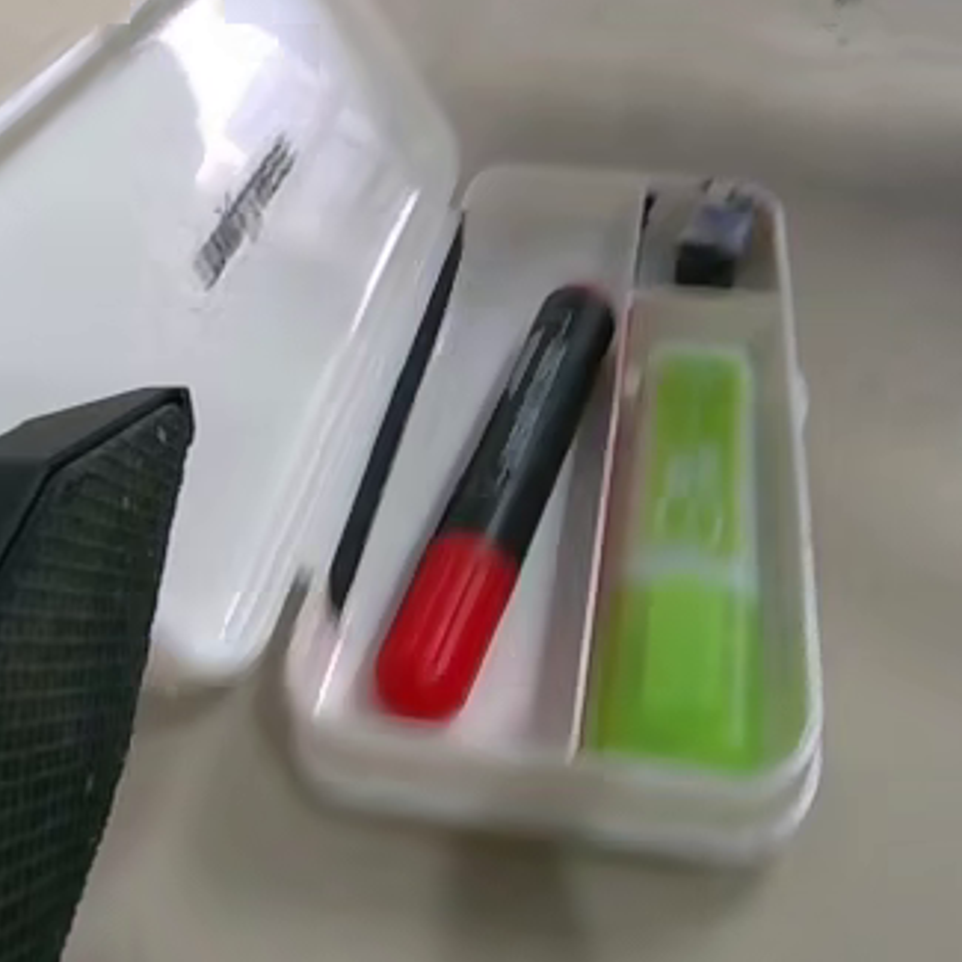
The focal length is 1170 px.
Operator: Suppose a bug flipped the camera feed horizontally. Would the red marker at pixel <445, 623> then show up to the left or right of the green highlighter at pixel <676, 679>?
Robot: Right.
Operator: If a cursor that belongs on the green highlighter at pixel <676, 679> sat on the red marker at pixel <445, 623> instead, which way would it be off, right or left?
Robot: Left.
